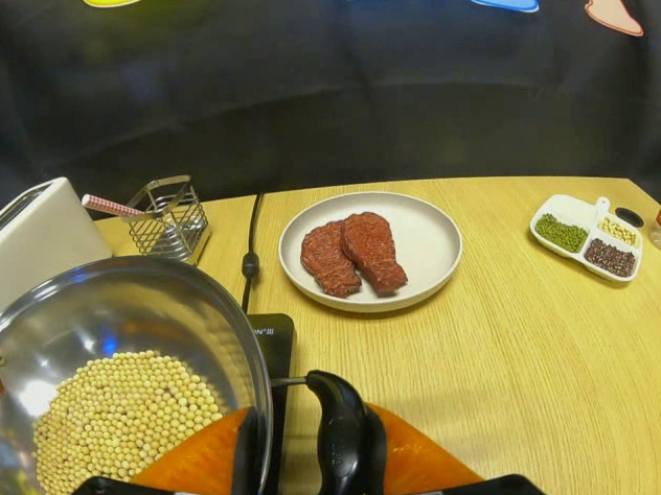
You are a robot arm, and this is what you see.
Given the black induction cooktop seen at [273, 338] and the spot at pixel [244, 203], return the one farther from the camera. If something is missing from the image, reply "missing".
The more distant is the spot at pixel [244, 203].
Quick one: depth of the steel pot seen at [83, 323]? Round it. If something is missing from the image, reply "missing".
Roughly 0.21 meters.
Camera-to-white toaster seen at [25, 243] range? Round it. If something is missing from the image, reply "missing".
Depth: 0.24 meters.
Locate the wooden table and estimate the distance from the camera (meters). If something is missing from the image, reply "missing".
[522, 375], 0.24 meters
